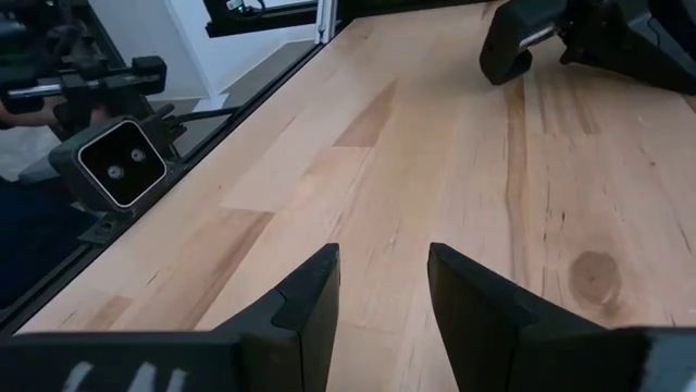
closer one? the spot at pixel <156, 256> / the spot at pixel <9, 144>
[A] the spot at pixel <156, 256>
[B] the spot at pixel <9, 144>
A
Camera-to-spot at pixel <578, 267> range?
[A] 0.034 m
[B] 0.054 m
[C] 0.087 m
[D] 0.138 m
D
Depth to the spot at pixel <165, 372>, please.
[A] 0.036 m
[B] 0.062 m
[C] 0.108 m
A
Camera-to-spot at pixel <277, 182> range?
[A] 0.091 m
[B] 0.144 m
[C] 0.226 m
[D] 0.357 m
C
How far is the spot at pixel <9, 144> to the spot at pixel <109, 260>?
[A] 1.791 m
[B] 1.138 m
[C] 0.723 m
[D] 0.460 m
A
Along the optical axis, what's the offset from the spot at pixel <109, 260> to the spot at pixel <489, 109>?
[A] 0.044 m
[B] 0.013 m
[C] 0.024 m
A
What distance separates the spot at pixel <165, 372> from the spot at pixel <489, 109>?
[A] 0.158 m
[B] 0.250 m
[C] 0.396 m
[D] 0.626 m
B
